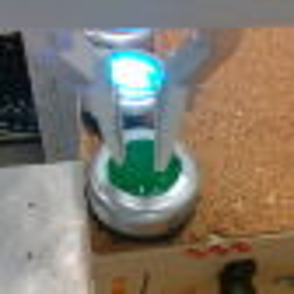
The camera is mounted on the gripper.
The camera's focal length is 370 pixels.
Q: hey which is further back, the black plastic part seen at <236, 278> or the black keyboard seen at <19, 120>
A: the black keyboard
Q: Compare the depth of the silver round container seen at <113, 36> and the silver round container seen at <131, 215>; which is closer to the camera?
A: the silver round container seen at <131, 215>
